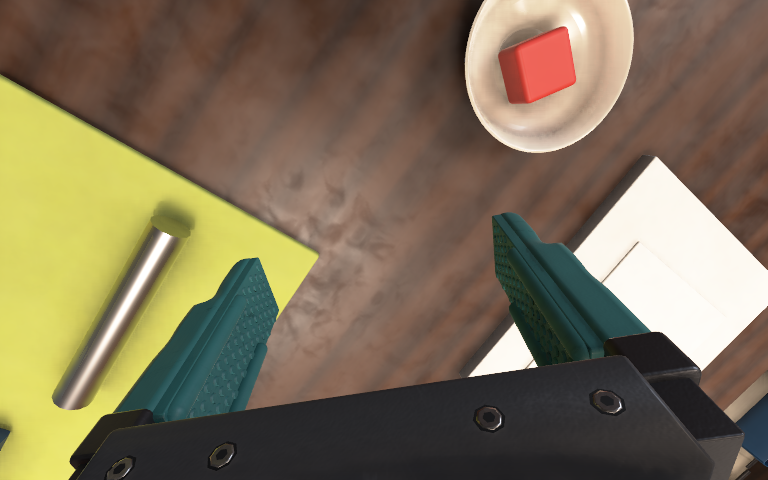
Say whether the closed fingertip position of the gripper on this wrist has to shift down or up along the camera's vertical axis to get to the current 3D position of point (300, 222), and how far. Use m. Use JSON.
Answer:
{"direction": "up", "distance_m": 0.029}

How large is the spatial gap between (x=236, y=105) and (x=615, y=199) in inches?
16.58

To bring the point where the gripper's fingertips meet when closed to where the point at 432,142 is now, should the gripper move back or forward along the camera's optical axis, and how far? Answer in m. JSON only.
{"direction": "forward", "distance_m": 0.228}

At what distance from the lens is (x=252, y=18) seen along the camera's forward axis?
320mm

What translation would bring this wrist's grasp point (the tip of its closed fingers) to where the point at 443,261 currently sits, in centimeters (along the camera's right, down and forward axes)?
(7.2, 1.5, 27.8)

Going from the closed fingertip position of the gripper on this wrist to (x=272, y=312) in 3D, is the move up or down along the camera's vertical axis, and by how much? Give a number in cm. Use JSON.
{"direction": "down", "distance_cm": 2.0}

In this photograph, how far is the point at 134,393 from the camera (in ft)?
0.30

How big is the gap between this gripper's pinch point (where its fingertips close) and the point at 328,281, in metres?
0.27

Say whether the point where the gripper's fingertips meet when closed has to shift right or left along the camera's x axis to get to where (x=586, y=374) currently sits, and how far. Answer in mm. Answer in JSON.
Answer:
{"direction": "right", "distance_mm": 35}

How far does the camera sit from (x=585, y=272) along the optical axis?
0.328 feet

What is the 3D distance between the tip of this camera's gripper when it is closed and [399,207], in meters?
0.25

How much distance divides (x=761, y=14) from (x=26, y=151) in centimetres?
73.9

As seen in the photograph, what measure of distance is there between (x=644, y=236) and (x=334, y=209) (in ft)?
1.22

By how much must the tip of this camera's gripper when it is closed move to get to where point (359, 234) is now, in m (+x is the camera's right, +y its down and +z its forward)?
(-0.025, -0.017, 0.249)

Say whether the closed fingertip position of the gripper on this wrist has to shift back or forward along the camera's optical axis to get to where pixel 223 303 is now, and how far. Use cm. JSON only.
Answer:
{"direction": "back", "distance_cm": 3.1}

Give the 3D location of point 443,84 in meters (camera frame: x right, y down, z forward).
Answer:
(0.059, -0.155, 0.364)

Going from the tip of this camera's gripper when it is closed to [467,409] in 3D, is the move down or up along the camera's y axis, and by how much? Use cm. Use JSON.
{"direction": "down", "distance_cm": 1.6}

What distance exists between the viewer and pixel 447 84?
36.5 centimetres

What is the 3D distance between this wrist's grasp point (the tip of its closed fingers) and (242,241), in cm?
26.3

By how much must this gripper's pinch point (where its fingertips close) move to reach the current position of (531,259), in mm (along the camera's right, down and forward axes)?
(47, -5, -42)
